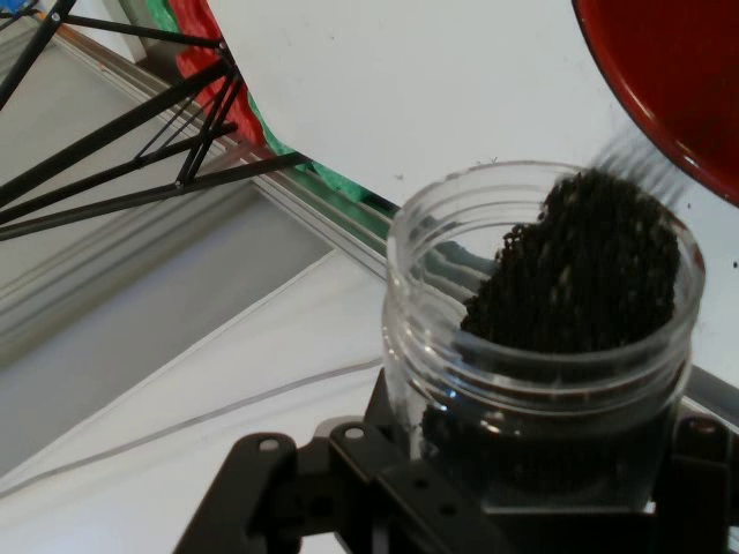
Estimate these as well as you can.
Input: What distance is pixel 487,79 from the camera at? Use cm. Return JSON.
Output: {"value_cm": 40.9}
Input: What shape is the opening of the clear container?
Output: Round
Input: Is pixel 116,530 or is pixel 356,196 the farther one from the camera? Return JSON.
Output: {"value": "pixel 356,196"}
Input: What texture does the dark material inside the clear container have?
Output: It looks rough and grainy, made up of many small pieces.
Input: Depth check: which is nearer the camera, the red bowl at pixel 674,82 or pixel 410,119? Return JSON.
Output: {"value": "red bowl at pixel 674,82"}
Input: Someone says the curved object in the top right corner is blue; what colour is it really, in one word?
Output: Red
